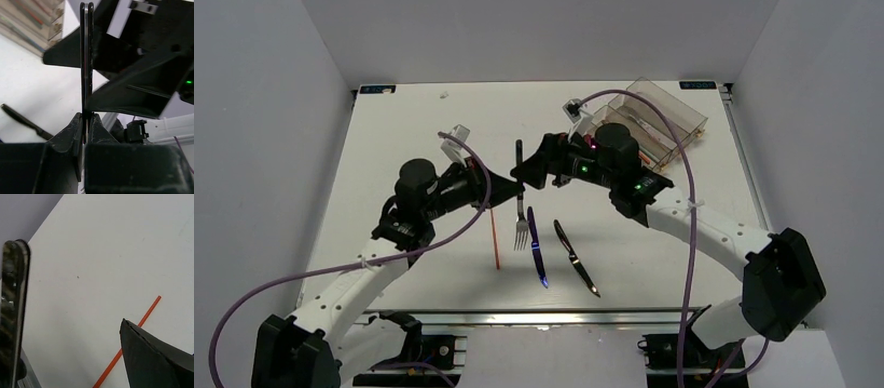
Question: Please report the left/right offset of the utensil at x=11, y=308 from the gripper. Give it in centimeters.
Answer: 2.3 cm to the left.

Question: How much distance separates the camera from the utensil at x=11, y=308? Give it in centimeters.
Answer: Around 12.4 cm.

